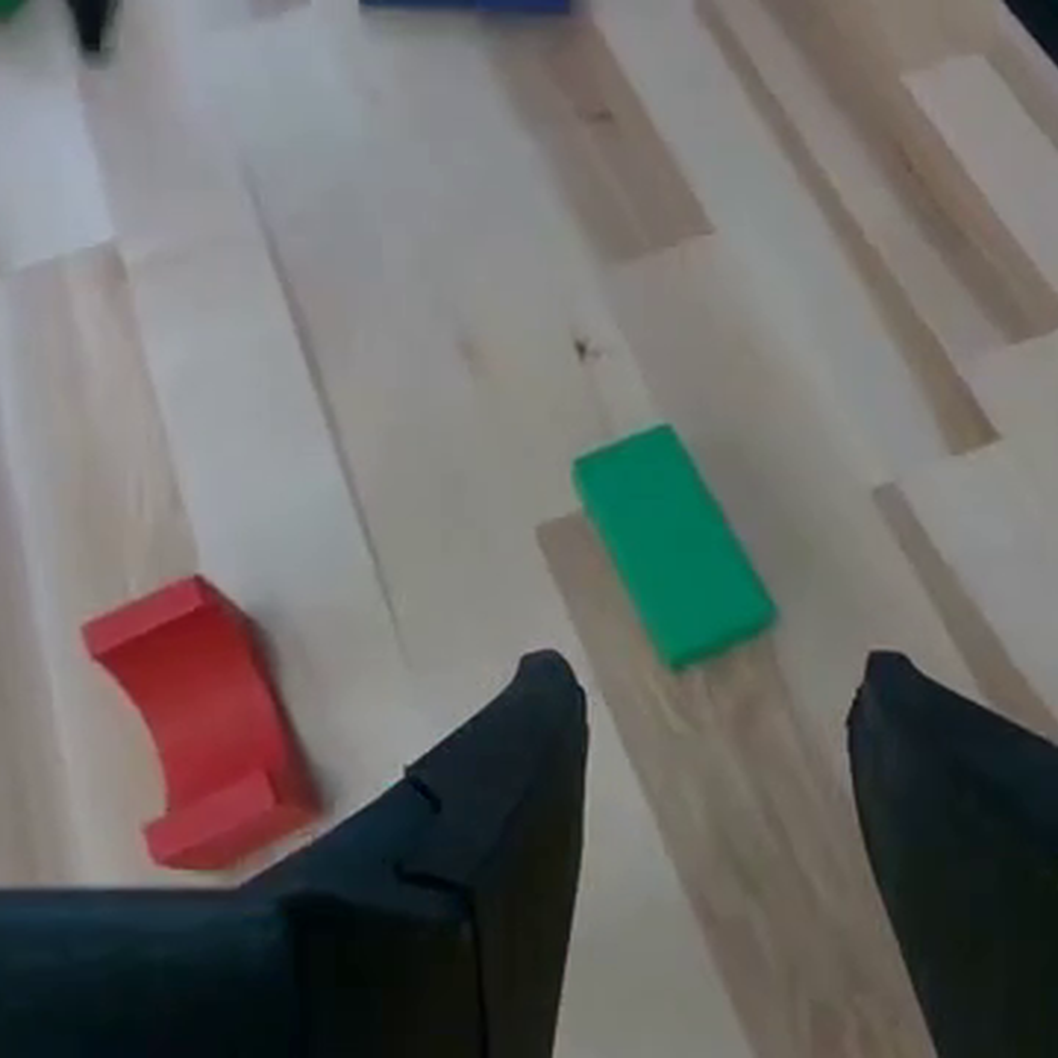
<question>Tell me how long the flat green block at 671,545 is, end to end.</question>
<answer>2.5 inches</answer>
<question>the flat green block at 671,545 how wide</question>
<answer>1.2 inches</answer>
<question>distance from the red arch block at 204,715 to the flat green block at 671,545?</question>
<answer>4.8 inches</answer>
